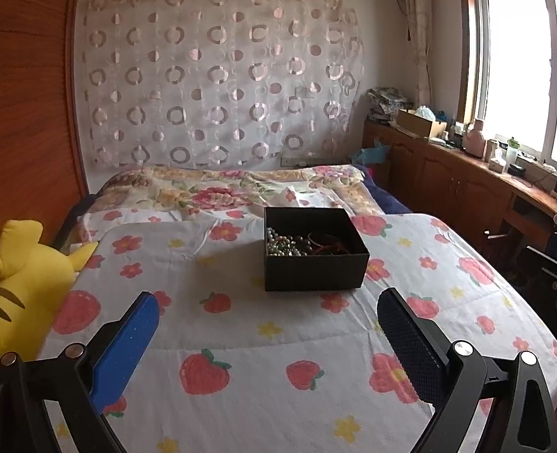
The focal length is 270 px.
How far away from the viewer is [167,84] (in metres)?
1.71

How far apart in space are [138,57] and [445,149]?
224.0 cm

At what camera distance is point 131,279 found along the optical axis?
33.1cm

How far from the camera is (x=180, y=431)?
17.0 centimetres

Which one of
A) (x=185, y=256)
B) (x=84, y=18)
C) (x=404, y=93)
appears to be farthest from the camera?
(x=404, y=93)

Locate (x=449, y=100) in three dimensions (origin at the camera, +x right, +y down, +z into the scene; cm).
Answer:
(136.8, -97.2, 166.7)

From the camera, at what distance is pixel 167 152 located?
1.97 meters

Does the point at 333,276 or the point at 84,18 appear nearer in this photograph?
the point at 333,276

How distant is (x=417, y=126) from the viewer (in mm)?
1647

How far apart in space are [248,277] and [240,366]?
5.46 inches

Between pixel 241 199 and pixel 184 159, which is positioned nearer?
pixel 241 199

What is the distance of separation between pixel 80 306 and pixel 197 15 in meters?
2.08

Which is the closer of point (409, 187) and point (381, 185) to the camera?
point (409, 187)

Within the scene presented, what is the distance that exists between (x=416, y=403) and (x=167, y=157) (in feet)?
7.17

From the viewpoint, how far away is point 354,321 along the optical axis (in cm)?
29.8

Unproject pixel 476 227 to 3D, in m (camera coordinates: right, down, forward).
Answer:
(1.111, 0.018, 1.227)

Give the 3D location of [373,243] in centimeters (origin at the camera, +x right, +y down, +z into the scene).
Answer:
(16.3, 3.1, 44.4)

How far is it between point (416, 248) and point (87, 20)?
2468 millimetres

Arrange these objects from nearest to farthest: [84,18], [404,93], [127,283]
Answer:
[127,283]
[84,18]
[404,93]

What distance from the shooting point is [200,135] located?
1.98 metres

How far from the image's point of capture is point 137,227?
447 millimetres

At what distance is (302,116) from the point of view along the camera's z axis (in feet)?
6.83

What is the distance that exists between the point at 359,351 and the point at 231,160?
2.05 m
